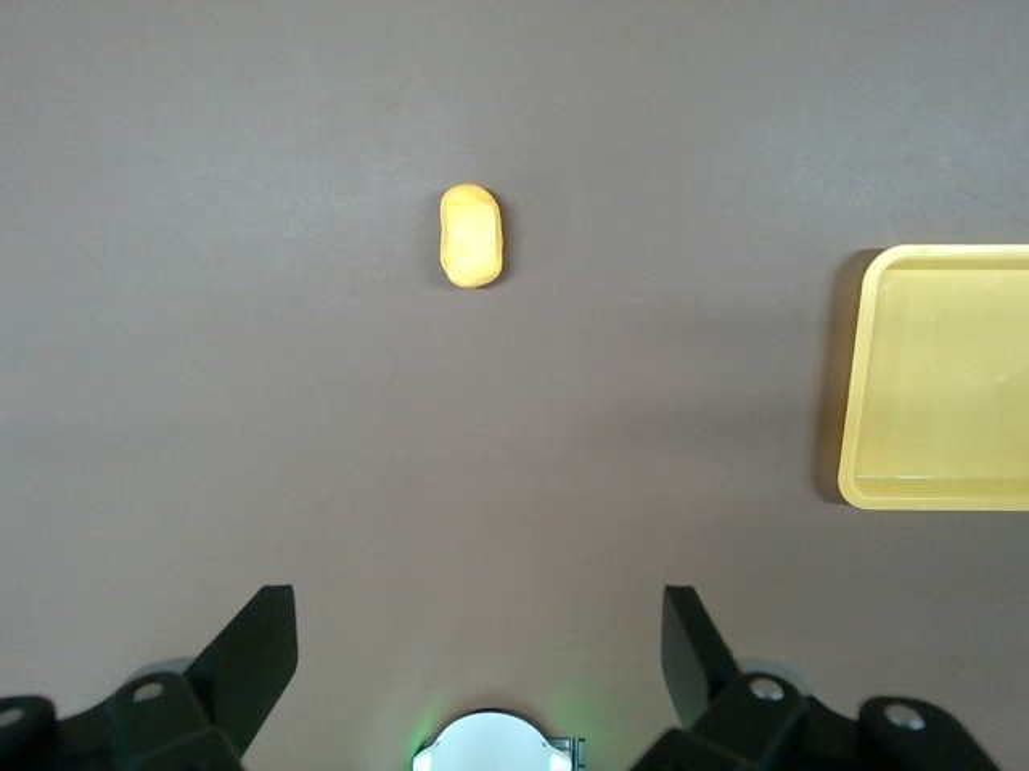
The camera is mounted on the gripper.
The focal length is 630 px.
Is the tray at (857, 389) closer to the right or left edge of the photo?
right
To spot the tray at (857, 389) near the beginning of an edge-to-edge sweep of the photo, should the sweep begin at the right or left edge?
right
